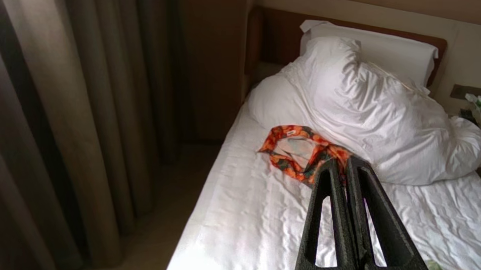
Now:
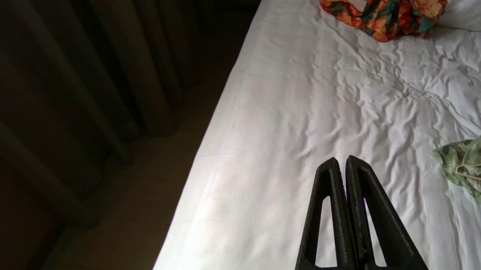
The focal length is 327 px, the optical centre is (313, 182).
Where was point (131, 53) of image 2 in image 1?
[92, 197]
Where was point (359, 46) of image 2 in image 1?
[302, 197]
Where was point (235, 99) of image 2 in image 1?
[191, 251]
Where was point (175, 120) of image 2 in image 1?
[124, 251]
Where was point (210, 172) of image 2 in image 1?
out of view
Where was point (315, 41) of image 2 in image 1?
[264, 193]
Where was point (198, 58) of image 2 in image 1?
[154, 187]
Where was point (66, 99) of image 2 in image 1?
[17, 248]
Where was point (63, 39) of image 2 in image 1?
[30, 194]
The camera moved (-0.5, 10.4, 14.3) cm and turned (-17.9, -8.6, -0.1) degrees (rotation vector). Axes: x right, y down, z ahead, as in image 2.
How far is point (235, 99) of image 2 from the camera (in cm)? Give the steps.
Match in image 1: (191, 251)
Lens distortion: small
With the camera's turn undone = (191, 251) rotated by (17.9, 8.6, 0.1) degrees = (246, 147)
Parallax in y = 147 - 99 = 48 px
Pixels from centre = 147 - 182 = -35 px
Depth = (focal length × move down - pixels from centre × move ahead) / parallax = (327 × 10.4 - (-35) × 14.3) / 48 = (3400.8 - (-500.5)) / 48 = 3901.3 / 48 = 81.3 cm
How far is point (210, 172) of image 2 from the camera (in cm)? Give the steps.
Match in image 1: out of view, so can't triangulate
Depth ≈ 66.4 cm
